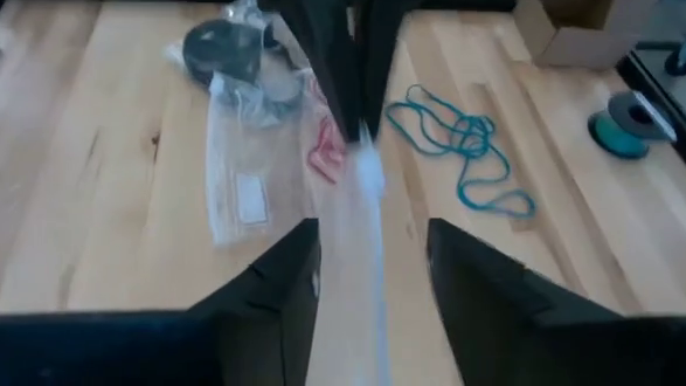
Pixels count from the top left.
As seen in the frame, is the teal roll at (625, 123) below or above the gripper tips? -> above
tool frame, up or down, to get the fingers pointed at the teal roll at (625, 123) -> down
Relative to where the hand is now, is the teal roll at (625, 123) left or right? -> right
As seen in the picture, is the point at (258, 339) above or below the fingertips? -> below
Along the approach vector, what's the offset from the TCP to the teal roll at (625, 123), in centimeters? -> about 27.9 centimeters
